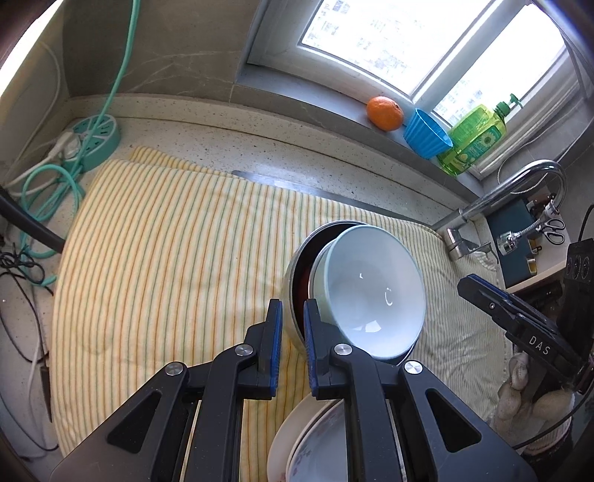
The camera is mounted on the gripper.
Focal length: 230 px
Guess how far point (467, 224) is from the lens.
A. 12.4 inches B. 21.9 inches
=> B.
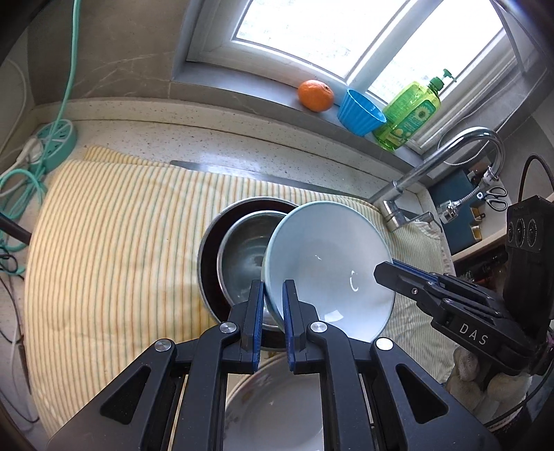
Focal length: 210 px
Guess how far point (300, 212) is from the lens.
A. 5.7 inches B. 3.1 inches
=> A.
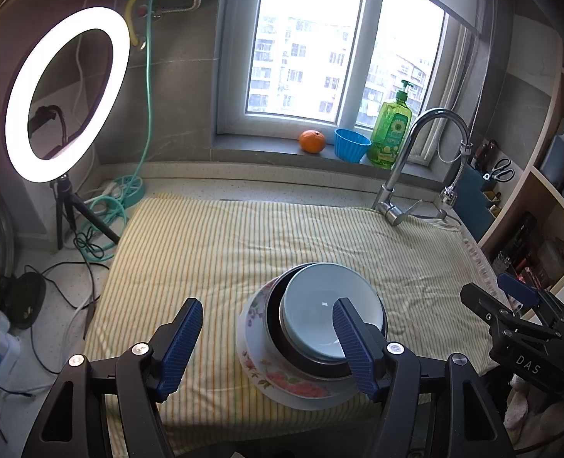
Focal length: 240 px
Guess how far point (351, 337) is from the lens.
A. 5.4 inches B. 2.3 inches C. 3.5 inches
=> C.
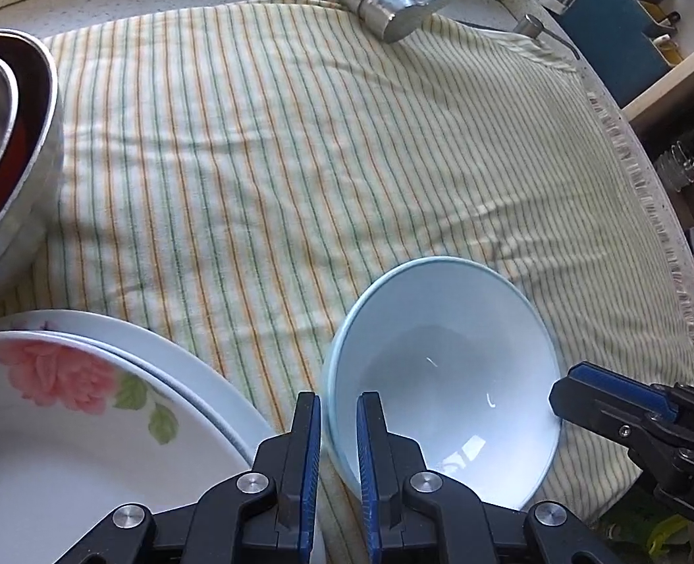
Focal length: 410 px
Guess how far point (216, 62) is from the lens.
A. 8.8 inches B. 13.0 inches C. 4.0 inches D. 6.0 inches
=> A.
